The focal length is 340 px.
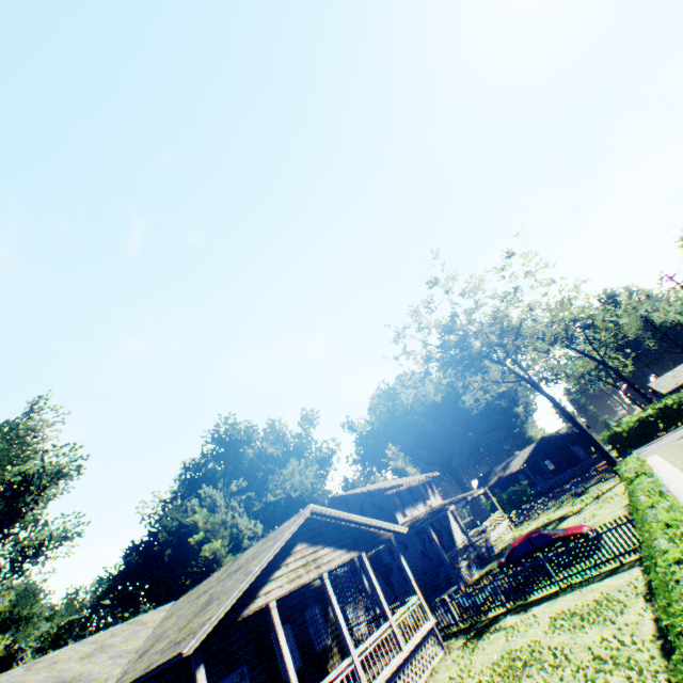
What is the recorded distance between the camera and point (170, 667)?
10828mm

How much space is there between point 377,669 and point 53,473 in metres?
32.9

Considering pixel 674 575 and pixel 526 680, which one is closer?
pixel 674 575

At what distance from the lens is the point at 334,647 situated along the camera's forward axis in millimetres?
16094

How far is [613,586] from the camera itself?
1142 centimetres

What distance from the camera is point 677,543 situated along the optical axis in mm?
6523

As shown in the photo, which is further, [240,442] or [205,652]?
[240,442]

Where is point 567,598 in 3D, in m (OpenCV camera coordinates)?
(8.25, 9.38, 12.48)

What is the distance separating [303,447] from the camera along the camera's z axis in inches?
2037

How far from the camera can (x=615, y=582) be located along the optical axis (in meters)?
11.6

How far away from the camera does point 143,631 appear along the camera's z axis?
13875mm

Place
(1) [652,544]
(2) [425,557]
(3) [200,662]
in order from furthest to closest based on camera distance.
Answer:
(2) [425,557] → (3) [200,662] → (1) [652,544]

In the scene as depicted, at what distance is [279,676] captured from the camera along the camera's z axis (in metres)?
13.8

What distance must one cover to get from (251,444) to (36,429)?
24563mm

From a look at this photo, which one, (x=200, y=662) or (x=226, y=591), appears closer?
(x=200, y=662)

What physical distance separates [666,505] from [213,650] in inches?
591

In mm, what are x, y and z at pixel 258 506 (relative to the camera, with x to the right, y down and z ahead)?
(-10543, 21017, 43531)

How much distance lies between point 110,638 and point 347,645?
32.9ft

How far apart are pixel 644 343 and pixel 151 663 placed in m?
101

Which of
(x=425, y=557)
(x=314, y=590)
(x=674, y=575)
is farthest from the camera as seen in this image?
(x=425, y=557)

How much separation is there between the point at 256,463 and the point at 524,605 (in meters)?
40.4

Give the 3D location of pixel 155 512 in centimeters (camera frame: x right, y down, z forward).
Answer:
(-2696, 2480, 4944)

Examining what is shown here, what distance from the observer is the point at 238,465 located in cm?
4806
